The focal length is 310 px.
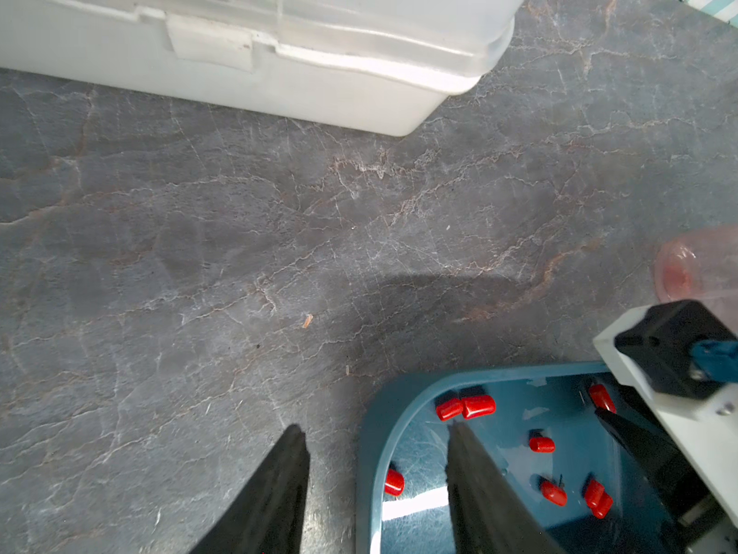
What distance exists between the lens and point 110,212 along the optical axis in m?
0.166

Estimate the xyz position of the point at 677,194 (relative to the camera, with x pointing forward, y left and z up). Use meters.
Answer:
(0.321, -0.324, 0.081)

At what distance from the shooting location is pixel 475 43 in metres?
0.136

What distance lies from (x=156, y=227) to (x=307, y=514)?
177 mm

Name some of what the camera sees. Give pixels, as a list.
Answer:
- white lidded case (260, 72)

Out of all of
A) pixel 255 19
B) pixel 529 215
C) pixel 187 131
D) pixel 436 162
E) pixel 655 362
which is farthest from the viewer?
pixel 529 215

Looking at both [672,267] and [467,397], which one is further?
[672,267]

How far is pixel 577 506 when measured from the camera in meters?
0.238

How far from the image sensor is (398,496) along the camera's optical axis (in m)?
0.197

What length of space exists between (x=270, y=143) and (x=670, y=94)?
0.431 meters

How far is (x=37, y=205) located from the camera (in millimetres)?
156

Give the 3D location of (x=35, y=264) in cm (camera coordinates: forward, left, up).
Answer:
(15.5, 16.6, 0.6)

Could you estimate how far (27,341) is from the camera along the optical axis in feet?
0.498

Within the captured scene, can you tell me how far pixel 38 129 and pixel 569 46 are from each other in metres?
0.406

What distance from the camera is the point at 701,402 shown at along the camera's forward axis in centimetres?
13.3

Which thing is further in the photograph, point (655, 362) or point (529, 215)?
point (529, 215)

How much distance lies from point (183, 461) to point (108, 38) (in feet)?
0.632

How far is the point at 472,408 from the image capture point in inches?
8.16
